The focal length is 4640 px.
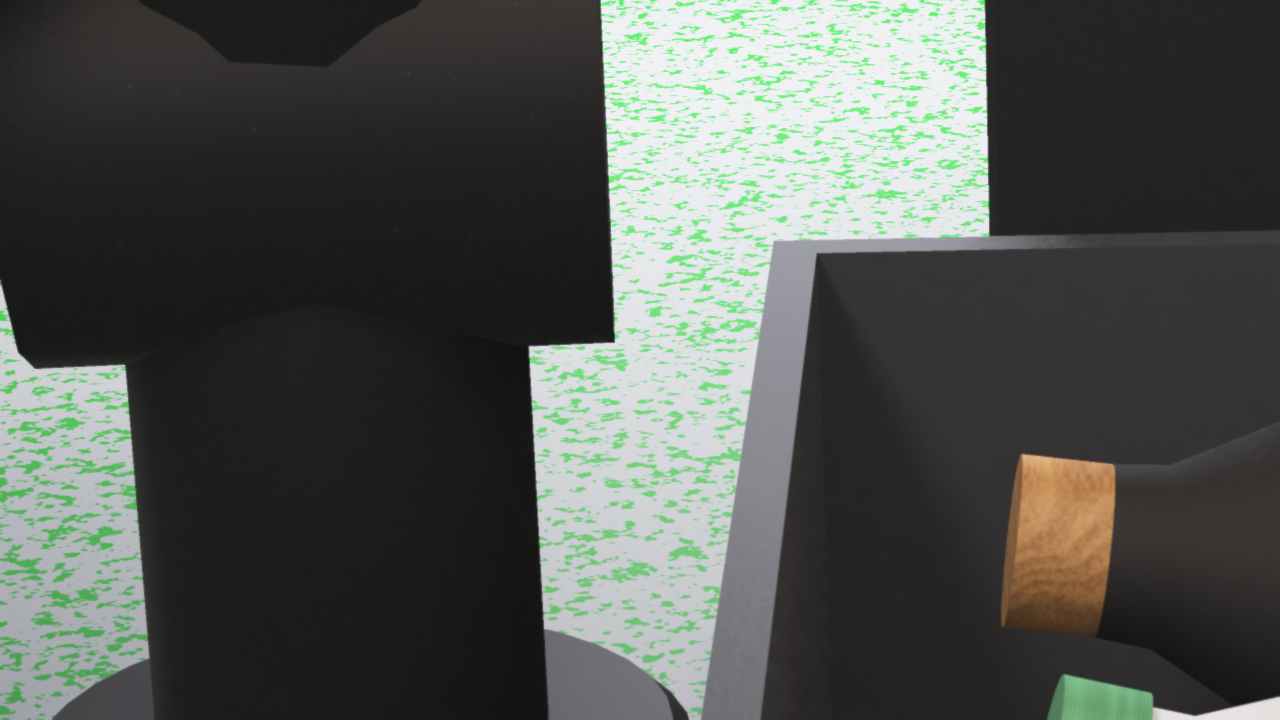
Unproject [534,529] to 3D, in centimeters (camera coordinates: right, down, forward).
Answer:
(-2.1, 3.3, 91.4)

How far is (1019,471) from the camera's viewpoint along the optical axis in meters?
0.799

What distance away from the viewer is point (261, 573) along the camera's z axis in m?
0.887

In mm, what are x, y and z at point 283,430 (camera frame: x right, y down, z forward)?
(-67, 13, 877)

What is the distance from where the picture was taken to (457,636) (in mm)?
898

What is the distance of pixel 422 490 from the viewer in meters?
0.884

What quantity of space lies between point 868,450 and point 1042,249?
2.22 inches

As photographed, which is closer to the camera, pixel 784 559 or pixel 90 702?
pixel 784 559

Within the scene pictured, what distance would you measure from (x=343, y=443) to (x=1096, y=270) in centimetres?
16.7

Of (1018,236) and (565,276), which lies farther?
(1018,236)

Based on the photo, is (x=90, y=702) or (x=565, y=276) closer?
(x=565, y=276)

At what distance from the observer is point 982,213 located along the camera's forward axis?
1.384 m

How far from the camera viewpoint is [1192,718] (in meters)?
0.674

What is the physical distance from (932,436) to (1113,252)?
5.4cm

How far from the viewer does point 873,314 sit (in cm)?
95.1

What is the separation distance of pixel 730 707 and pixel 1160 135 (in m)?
0.308

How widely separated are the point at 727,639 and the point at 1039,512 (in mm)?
67

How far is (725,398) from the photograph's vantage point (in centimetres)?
123.3

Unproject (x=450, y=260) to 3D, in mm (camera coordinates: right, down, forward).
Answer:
(-35, -18, 857)

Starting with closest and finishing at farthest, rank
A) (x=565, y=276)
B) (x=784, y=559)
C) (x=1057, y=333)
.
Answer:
(x=784, y=559)
(x=565, y=276)
(x=1057, y=333)

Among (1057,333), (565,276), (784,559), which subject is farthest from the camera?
(1057,333)

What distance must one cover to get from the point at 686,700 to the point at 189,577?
0.174 m

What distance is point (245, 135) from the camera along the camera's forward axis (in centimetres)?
84.5
